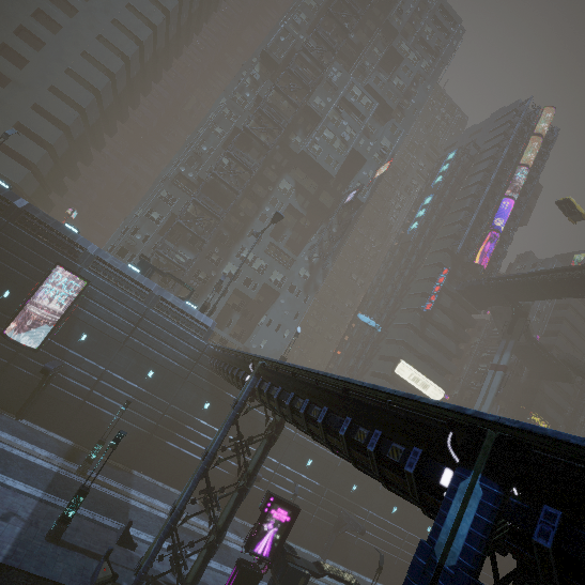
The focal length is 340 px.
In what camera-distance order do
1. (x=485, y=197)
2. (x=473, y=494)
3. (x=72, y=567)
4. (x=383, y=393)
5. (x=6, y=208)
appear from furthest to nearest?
(x=485, y=197), (x=6, y=208), (x=72, y=567), (x=383, y=393), (x=473, y=494)

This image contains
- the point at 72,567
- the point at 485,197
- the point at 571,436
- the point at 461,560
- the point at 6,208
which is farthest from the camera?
the point at 485,197

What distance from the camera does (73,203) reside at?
214 feet

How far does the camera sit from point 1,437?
20.2 metres

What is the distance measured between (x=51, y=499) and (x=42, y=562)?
16.0 feet

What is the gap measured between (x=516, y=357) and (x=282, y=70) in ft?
204

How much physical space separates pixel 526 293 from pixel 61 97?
6536 centimetres

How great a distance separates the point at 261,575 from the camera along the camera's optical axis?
58.6 feet

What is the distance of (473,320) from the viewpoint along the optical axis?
60.1 metres

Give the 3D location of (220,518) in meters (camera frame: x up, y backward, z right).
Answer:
(-12.04, -17.34, -3.84)

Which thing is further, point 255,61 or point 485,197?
point 485,197

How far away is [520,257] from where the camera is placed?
77025 millimetres

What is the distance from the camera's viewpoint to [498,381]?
160ft

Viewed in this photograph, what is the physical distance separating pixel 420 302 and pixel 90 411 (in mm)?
47828

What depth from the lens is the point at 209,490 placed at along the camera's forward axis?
650 inches

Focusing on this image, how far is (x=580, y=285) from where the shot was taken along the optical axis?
43.9 m

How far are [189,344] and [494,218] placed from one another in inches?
2421

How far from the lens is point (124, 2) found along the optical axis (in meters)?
44.1

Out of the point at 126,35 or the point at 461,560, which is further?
the point at 126,35

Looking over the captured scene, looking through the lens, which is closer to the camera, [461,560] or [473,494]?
[461,560]

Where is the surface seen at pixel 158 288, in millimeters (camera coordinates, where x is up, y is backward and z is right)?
(311, -30046, -12012)

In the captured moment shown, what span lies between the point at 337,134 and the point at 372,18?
24.7 metres

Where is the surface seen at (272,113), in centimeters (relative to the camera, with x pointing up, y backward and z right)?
(2545, -5067, -309)
